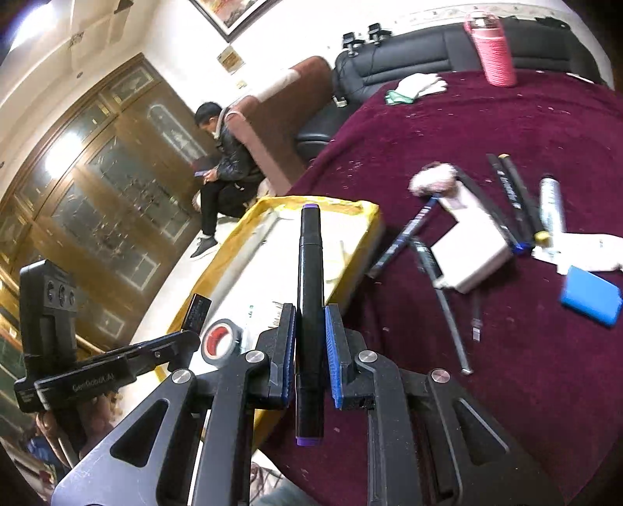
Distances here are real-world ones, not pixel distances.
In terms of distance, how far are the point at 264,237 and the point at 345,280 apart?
0.610ft

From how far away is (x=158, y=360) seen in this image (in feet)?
0.46

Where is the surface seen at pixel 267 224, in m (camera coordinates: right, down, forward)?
(-0.063, -0.044, 0.357)

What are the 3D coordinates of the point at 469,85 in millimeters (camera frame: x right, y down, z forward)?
(376, -392, 359)

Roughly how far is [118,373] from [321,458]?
0.529 ft

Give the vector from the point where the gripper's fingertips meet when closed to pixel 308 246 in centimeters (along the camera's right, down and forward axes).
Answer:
(-0.1, -4.0, 1.3)

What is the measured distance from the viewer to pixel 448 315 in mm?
163

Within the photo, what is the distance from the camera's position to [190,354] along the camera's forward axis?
167 mm

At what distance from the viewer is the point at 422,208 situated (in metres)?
0.25

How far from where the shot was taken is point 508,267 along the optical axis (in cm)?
15.7

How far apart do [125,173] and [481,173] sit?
125.64 inches

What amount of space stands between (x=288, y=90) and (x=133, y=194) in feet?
7.35

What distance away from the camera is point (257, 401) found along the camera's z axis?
0.07 meters

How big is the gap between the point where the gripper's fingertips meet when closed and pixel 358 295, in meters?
0.11

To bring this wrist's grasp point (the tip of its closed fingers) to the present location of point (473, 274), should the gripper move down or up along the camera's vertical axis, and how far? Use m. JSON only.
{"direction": "up", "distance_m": 0.021}

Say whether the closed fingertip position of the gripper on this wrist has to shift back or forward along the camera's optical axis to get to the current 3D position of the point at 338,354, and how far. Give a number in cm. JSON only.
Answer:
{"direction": "back", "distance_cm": 4.6}

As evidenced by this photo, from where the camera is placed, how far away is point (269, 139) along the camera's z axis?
50.08 inches

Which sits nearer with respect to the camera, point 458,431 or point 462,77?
point 458,431

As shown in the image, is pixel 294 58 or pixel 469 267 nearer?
pixel 469 267

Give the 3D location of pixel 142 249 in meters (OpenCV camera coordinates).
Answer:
(-2.035, -0.053, 2.422)

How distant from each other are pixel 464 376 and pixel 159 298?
3.00 meters

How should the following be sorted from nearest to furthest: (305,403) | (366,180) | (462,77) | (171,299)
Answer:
(305,403), (366,180), (462,77), (171,299)

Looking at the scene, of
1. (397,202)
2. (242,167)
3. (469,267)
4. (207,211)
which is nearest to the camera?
(469,267)

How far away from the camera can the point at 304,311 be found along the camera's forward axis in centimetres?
12.2

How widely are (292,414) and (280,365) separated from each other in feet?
0.47

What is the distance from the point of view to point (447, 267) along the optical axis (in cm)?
17.0

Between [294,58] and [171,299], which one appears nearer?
[294,58]
